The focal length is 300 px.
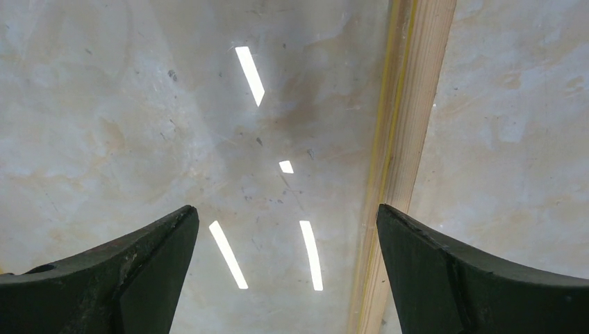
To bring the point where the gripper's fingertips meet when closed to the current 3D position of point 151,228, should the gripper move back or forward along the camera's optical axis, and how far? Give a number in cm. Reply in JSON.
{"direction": "back", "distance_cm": 4.3}

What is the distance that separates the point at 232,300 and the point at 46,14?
220 mm

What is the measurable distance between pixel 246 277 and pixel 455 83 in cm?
19.0

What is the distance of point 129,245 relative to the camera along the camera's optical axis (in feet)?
0.30

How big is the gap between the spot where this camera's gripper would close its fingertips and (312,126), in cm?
4.8

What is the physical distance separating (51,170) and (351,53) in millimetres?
201

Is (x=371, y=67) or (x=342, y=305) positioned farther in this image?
(x=342, y=305)

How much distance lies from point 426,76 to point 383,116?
28 millimetres

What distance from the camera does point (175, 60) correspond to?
151 millimetres

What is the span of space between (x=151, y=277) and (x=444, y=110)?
0.15m

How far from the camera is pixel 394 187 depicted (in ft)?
0.57

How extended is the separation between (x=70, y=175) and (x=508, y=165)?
10.50 inches

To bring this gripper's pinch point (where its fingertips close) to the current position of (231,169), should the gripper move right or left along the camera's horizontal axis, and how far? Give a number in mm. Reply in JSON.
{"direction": "left", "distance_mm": 34}

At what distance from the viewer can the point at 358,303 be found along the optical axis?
23.2cm

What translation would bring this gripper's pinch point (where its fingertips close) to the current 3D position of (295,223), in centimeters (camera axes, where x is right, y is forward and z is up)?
(0.5, 4.9, -1.5)

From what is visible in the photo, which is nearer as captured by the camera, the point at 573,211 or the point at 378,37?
the point at 378,37

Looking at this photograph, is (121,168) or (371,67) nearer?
(371,67)

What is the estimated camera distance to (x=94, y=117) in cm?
17.2

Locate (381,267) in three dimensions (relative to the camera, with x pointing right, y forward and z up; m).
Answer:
(0.059, 0.203, -0.067)

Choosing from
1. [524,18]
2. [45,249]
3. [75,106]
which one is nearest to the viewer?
[524,18]

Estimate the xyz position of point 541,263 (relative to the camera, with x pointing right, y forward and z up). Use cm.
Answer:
(16.3, 19.6, -6.2)

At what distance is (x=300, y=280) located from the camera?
0.23m

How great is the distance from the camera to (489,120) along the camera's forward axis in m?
0.15

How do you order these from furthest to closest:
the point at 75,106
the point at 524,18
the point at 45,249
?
the point at 45,249 > the point at 75,106 > the point at 524,18

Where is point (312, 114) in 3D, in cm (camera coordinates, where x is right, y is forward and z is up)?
(0.9, 15.9, 2.9)

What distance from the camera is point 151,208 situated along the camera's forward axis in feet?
0.66

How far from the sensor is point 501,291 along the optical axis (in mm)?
61
